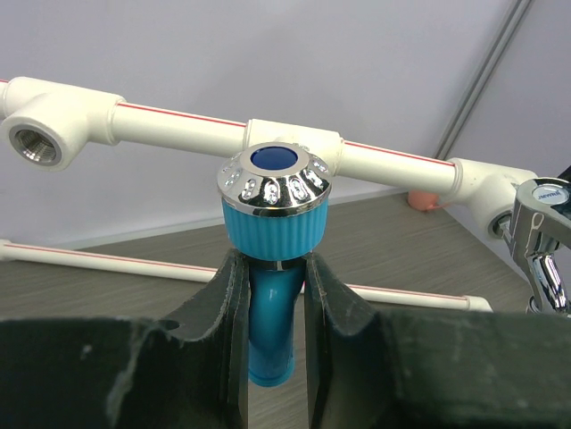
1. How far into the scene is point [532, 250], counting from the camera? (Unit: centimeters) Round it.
19 cm
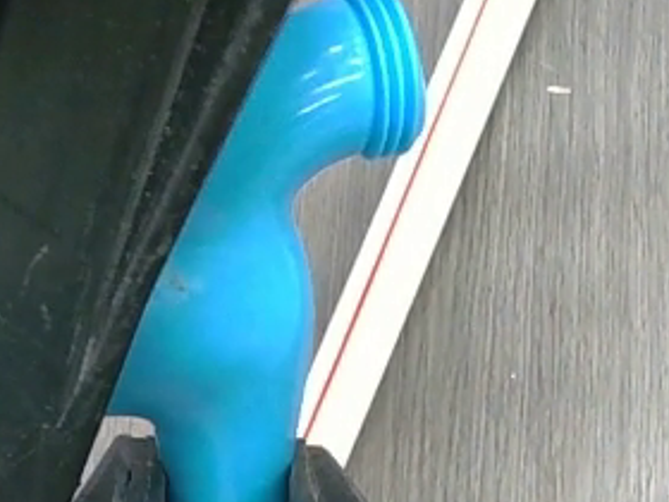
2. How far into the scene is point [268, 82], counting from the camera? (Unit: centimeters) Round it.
10 cm
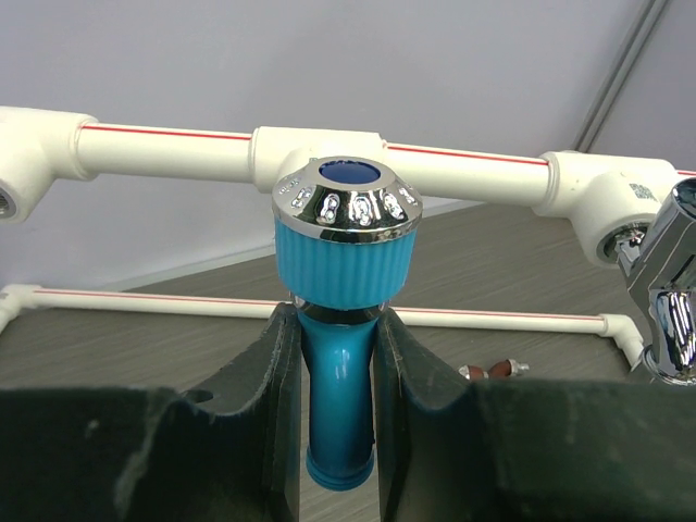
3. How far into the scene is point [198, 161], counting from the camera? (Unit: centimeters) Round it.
21 cm
